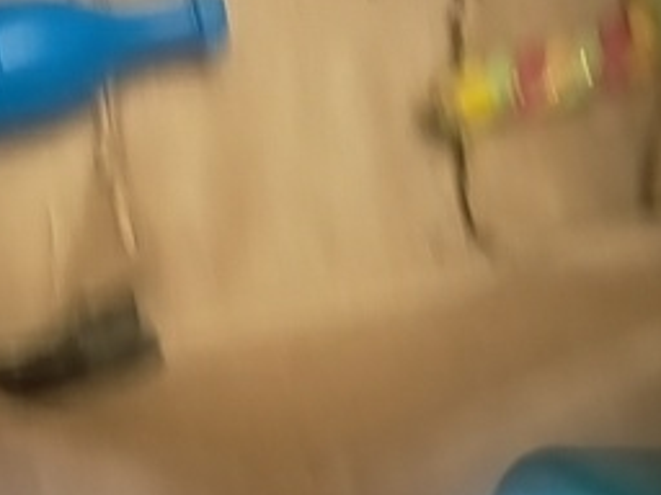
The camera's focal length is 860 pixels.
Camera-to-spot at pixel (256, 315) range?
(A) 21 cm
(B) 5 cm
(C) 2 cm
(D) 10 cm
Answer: A
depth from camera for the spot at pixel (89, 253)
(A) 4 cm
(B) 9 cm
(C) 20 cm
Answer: C
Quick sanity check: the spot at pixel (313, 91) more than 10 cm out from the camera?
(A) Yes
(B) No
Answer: A
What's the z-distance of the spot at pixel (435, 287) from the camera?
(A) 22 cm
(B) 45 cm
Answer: A
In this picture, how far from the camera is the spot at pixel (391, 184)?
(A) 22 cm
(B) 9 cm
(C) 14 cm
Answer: A
